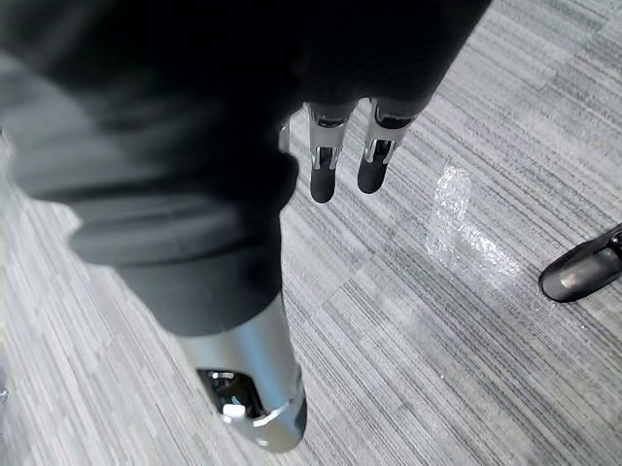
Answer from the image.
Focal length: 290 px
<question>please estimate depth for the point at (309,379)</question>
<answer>about 25.0 inches</answer>
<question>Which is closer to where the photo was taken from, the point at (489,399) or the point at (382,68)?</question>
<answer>the point at (382,68)</answer>
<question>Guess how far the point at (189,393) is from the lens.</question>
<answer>about 32.7 inches</answer>
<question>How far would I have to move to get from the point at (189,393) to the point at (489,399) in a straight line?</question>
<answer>about 29.1 inches</answer>
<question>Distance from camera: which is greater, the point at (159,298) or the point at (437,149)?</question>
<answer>the point at (437,149)</answer>
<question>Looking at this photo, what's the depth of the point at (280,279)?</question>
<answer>about 3.0 inches</answer>
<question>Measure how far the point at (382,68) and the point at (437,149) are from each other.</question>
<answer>about 21.4 inches</answer>
